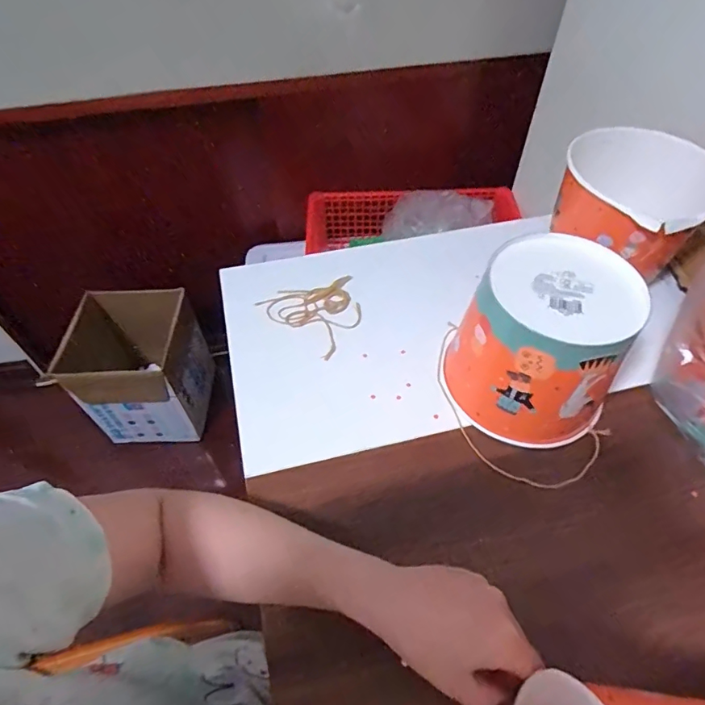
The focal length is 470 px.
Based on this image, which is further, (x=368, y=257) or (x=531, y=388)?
(x=368, y=257)

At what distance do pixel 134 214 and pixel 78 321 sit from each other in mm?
270

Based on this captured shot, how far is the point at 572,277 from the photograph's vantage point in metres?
0.410

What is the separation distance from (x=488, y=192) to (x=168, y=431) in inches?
37.73

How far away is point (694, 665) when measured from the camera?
338 millimetres

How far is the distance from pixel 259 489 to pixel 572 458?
0.291 meters

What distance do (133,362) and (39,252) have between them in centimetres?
30.3

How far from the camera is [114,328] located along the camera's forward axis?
1.052 m

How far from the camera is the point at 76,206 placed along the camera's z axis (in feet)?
2.853

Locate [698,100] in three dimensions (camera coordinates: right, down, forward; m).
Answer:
(0.719, -0.524, 0.974)

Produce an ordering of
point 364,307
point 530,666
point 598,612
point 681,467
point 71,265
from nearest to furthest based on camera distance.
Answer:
point 530,666 < point 598,612 < point 681,467 < point 364,307 < point 71,265

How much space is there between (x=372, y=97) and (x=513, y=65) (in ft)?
1.090

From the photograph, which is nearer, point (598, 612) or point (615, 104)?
point (598, 612)

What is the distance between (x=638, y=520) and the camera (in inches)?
16.08

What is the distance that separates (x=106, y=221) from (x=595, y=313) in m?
0.947

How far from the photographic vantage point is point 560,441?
0.444 metres

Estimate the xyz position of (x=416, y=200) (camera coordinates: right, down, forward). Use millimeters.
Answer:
(129, -305, 940)

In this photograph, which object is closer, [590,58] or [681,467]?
[681,467]

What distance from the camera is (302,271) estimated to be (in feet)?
1.869

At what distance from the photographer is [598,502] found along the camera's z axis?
41.7cm

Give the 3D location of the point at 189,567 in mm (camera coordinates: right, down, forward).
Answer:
(-118, 156, 341)

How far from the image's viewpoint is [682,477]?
1.416ft

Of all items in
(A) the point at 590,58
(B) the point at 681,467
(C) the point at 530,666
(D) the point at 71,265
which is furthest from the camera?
(D) the point at 71,265
